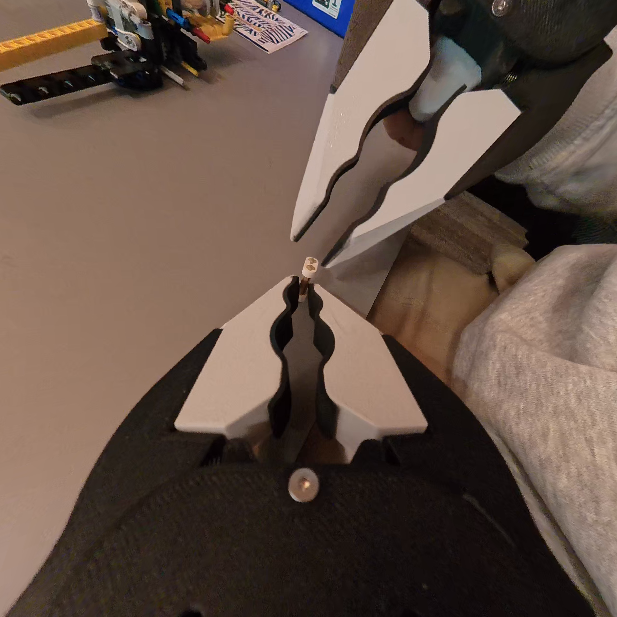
What is the distance between pixel [169, 144] and pixel [227, 348], measured point to point? Report lengths in m. Leave out the unit.
0.186
What is the distance between pixel [392, 196] and pixel [210, 259], measured point to point? Report lengths in m. Leave out the unit.
0.110
What is the distance between pixel [298, 49] and pixel [448, 73], measured point to point? Report lengths in m. Leave out the unit.
0.302
Pixel [392, 196] vs pixel [227, 348]: is the first one nearer the camera? (Y/N)
N
How much further from the lens than pixel [425, 46] is pixel [169, 144]? Report lengths in m. Leave out the unit.
0.090
